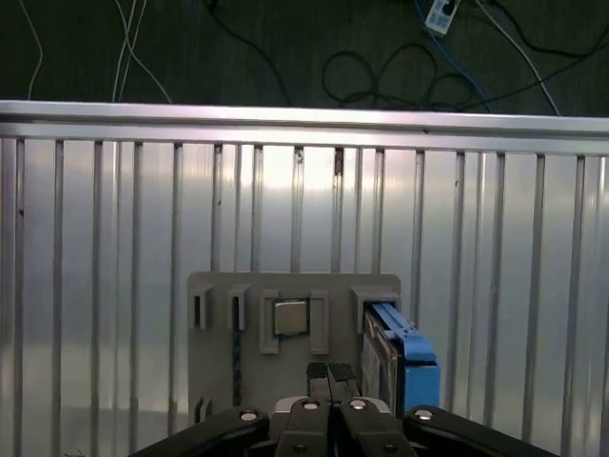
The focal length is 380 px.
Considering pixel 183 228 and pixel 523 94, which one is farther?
pixel 523 94

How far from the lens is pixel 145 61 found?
119.9cm

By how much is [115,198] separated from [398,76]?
1052 mm

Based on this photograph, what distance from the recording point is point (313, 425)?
0.298ft

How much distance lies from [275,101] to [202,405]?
3.327ft

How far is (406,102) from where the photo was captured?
46.73 inches

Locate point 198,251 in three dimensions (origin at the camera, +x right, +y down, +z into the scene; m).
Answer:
(-0.104, 0.018, 0.376)

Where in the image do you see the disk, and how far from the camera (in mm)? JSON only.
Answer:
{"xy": [399, 350], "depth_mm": 226}

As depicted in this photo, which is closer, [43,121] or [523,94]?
[43,121]

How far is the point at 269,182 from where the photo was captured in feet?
1.226

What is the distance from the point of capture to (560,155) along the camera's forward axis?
0.370 meters

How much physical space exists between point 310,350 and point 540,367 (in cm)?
23.3

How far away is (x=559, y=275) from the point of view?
0.373 meters

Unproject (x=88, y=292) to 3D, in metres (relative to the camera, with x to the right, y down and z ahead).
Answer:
(-0.216, 0.059, 0.376)

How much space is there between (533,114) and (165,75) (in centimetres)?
118.0

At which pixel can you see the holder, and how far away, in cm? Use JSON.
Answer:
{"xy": [219, 290], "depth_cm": 36.7}

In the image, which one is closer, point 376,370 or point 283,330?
point 376,370

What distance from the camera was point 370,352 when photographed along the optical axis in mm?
297

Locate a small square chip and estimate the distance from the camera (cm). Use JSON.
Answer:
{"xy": [291, 317], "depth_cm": 35.8}

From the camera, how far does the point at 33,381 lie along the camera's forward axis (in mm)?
378
